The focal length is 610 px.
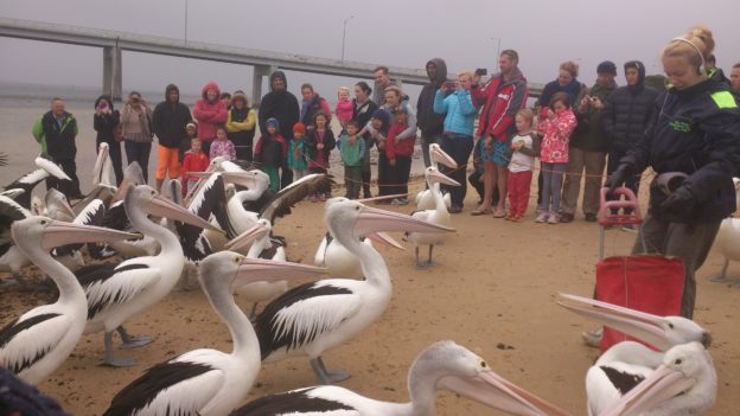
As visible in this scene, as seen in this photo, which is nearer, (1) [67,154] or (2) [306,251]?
(2) [306,251]

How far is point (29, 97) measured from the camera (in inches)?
1973

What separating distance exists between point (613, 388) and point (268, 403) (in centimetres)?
132

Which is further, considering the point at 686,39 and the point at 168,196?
the point at 168,196

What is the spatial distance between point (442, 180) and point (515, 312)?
2.57m

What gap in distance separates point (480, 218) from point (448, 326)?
3673mm

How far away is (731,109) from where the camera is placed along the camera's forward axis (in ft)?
9.32

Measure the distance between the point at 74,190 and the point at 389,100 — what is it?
14.9 feet

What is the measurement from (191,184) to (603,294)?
218 inches

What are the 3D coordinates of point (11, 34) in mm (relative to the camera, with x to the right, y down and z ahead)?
(-19148, -9242, 32594)

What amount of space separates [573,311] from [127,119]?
7370 mm

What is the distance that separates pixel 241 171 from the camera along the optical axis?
5934 mm

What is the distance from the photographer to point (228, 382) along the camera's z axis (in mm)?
2535

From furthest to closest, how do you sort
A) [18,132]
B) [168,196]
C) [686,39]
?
1. [18,132]
2. [168,196]
3. [686,39]

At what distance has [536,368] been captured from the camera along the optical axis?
343 cm

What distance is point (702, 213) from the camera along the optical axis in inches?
118

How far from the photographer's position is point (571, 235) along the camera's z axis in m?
6.65

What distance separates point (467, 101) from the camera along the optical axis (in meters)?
7.52

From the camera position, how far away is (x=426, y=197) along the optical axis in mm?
6727

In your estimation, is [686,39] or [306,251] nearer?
[686,39]

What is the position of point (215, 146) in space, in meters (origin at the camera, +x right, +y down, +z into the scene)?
(-2.04, -0.81, 8.06)

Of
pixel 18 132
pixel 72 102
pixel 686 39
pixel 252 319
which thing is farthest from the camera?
pixel 72 102

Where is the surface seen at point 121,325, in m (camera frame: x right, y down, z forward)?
(-1.55, 0.73, 3.81)
